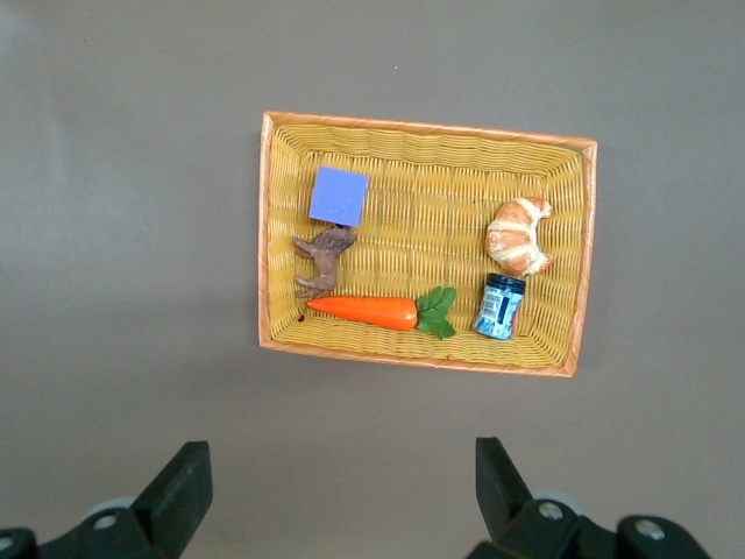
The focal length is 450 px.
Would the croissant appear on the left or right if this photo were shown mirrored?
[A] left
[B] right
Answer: [A] left
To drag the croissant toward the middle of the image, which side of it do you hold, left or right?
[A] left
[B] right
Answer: [A] left
